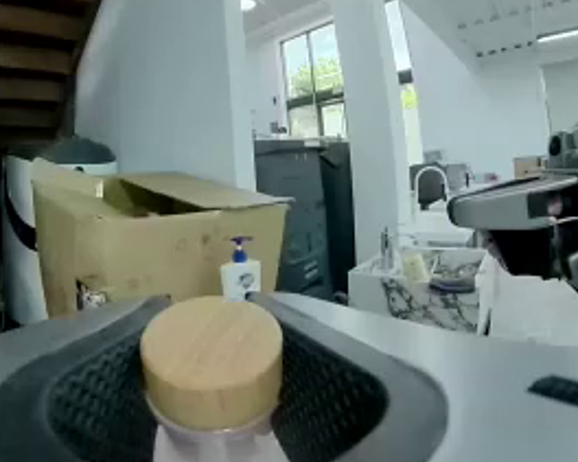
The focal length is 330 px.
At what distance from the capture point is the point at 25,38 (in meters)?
1.269

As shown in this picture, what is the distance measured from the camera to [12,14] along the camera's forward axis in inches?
43.16

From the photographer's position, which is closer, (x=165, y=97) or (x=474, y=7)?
(x=165, y=97)

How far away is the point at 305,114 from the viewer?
13.939 feet

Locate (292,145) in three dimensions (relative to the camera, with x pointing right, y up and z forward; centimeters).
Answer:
(2.3, 38.2, 148.7)

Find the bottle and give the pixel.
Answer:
(211,371)

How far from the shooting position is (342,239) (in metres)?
1.941

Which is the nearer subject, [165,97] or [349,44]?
[165,97]

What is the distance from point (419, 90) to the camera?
5129 millimetres

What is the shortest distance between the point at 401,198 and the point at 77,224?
1.509 meters

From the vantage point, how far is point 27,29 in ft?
3.919

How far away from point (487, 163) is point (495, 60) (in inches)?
61.04

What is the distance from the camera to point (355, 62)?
1.617m

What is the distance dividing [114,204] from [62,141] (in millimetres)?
524

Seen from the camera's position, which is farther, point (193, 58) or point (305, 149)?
point (305, 149)

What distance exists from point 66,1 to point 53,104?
82.9 centimetres

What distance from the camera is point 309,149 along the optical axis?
5.339 ft

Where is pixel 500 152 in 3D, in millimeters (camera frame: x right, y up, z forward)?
(3241, 1012, 4795)
